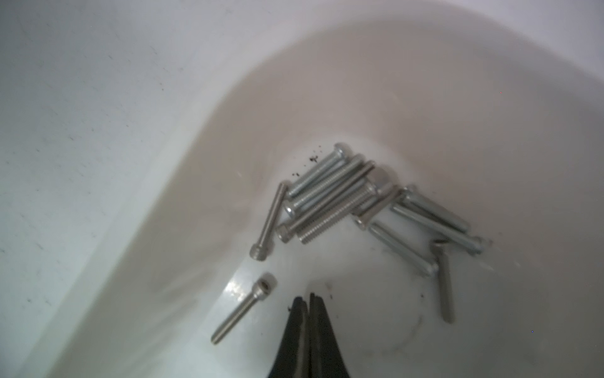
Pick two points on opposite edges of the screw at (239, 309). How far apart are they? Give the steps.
Physical size ≈ 3.7 cm
Endpoints: (210, 339), (268, 282)
Apparent size = √((268 − 210)² + (339 − 282)²) = 81 px
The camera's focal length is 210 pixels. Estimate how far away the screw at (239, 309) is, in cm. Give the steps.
Depth = focal length × physical size / apparent size = 210 × 3.7 / 81 = 9.6 cm
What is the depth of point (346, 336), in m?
0.099
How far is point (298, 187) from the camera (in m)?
0.103
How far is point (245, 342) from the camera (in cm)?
10.0
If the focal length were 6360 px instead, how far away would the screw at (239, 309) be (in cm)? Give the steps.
Depth = focal length × physical size / apparent size = 6360 × 3.7 / 81 = 290.5 cm
